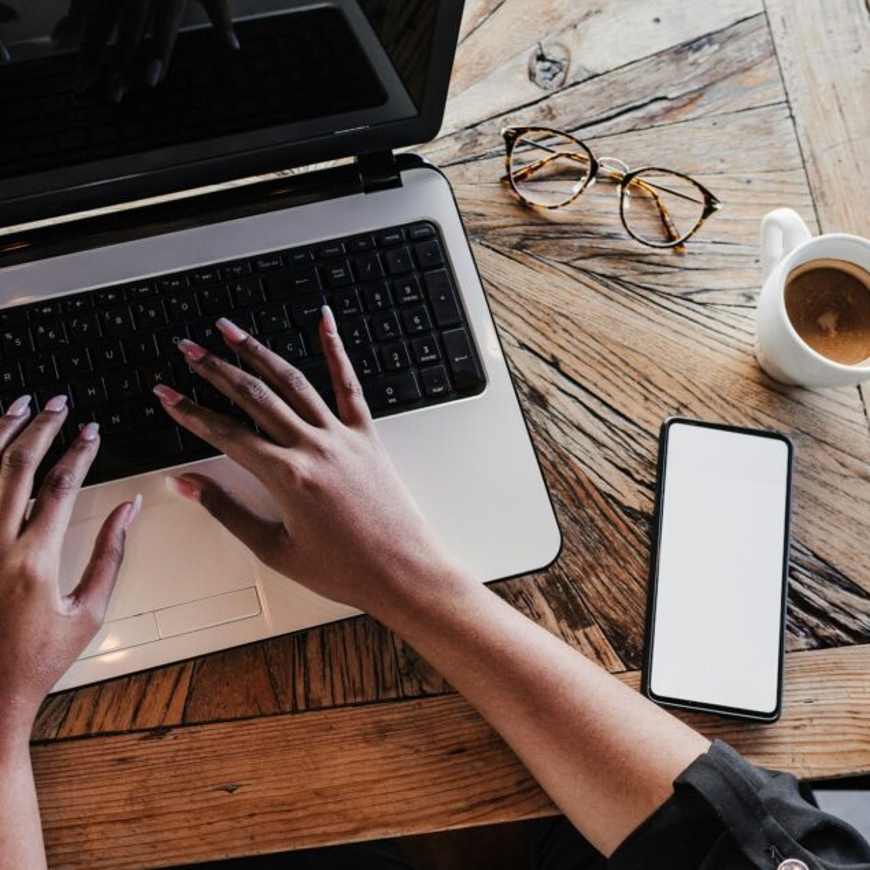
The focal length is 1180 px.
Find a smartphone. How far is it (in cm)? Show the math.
Position in the image: (718, 569)
Edge pixels: (715, 713), (724, 426)
Size in the image = sqrt((724 - 715)^2 + (713 - 426)^2) = 287 px
True size ≈ 15.3 cm
Depth = focal length * true size / size in the image = 1180 * 15.3 / 287 = 62.9 cm
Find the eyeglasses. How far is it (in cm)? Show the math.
Position in the image: (577, 169)
Edge pixels: (507, 151), (706, 218)
Size in the image = sqrt((706 - 507)^2 + (218 - 151)^2) = 210 px
True size ≈ 12.4 cm
Depth = focal length * true size / size in the image = 1180 * 12.4 / 210 = 69.7 cm
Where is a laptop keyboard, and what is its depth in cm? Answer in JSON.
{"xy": [139, 358], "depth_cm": 62.4}
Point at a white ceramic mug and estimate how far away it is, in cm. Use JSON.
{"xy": [778, 325], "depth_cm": 62.5}
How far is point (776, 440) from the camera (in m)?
0.647
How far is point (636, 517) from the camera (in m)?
0.650
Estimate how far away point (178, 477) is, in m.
0.614
